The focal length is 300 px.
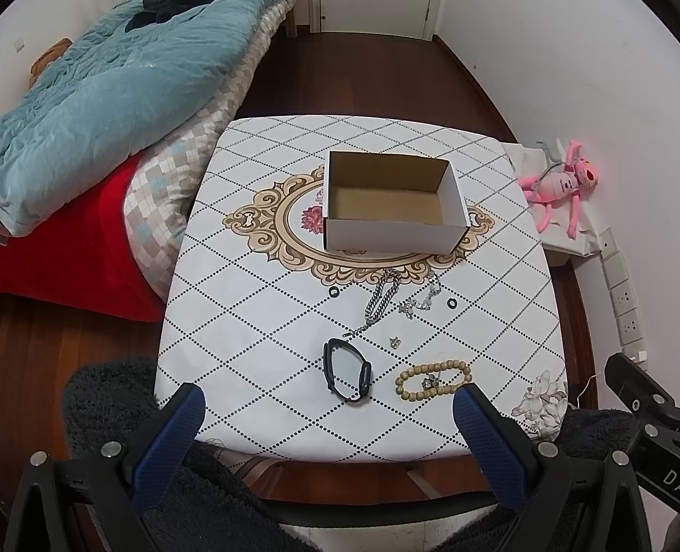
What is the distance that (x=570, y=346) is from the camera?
781 mm

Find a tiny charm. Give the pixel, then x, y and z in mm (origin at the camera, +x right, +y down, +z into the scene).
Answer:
(394, 342), at (63, 76, 339)

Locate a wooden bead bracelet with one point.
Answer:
(433,381)

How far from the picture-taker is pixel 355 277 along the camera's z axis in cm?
37.7

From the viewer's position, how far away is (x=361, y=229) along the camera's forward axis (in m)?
0.349

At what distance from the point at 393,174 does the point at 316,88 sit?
119.7 centimetres

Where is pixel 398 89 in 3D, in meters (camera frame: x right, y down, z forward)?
(0.309, -0.973, 1.330)

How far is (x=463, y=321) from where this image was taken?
0.357m

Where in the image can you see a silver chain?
[382, 300]

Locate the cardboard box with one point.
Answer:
(391,204)

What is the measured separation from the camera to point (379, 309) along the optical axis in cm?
35.9

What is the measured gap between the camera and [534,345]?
1.133ft

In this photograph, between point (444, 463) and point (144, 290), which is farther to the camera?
point (444, 463)

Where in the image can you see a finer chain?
[423, 300]

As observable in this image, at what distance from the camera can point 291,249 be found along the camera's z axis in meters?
0.390

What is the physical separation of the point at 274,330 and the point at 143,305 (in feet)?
1.109

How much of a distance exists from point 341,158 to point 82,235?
44.4 centimetres

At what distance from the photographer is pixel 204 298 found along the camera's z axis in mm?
356

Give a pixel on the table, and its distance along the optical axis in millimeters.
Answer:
(276, 199), 426 millimeters

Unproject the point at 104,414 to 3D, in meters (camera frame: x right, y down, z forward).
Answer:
(-0.239, 0.136, 0.212)

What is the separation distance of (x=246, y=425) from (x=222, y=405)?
0.037m

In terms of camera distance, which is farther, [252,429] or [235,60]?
[235,60]

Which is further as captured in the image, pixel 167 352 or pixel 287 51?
pixel 287 51
